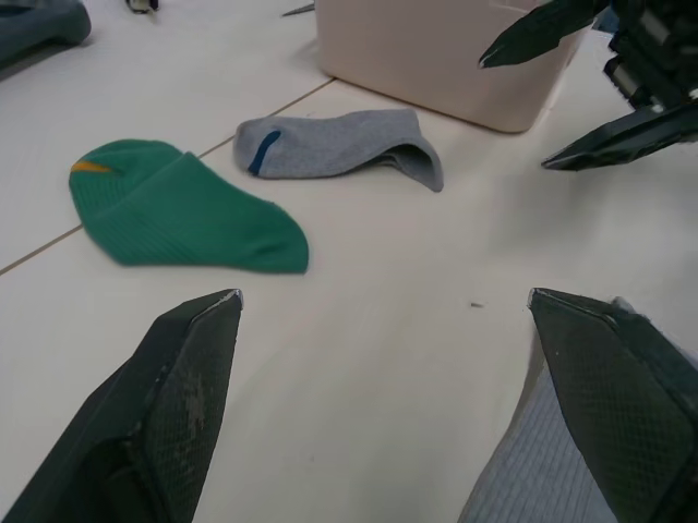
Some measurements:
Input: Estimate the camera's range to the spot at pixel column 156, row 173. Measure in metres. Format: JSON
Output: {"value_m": 0.279}
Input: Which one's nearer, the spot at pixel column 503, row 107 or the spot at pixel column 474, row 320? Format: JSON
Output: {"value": "spot at pixel column 474, row 320"}
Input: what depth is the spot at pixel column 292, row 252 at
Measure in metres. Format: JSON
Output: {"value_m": 0.248}
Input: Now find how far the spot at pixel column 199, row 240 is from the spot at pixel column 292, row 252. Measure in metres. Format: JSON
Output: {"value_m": 0.054}
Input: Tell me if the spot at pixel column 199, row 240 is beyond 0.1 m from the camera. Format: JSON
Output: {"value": true}
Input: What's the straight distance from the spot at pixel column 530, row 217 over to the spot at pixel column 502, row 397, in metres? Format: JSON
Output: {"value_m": 0.135}
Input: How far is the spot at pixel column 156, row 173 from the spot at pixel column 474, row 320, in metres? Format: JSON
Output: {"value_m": 0.217}
